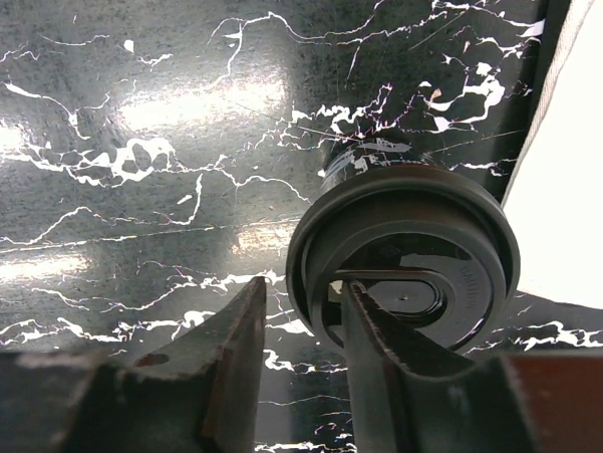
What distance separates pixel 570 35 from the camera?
0.181 m

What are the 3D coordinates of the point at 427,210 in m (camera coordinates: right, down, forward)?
(0.042, -0.005, 0.131)

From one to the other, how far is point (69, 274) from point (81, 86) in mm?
137

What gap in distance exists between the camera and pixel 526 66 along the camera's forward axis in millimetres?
205

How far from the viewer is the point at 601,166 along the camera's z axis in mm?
201

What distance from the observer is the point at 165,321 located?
30.1cm

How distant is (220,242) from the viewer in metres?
0.266

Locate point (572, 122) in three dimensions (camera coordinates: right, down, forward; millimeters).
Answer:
(137, -53, 196)

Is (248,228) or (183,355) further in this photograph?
(248,228)

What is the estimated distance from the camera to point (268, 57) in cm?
21.1

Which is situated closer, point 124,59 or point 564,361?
point 564,361

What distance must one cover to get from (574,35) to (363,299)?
0.168 m

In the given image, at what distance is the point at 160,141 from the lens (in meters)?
0.236

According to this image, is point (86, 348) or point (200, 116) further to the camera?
point (86, 348)

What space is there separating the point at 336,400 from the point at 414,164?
25.5cm

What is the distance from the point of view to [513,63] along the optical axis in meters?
0.205

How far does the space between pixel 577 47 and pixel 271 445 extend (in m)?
0.376

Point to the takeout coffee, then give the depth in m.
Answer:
(404, 250), 0.136 m
